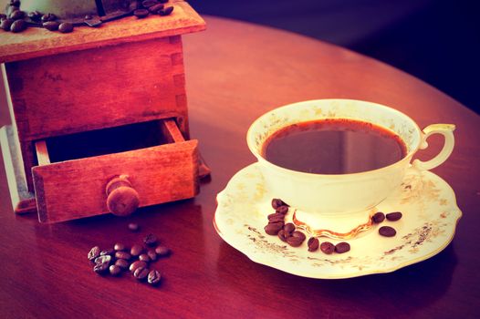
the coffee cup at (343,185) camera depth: 56.6 cm.
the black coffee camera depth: 61.4 cm.
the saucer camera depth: 58.6 cm.
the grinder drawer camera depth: 62.0 cm.
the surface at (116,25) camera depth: 65.7 cm.
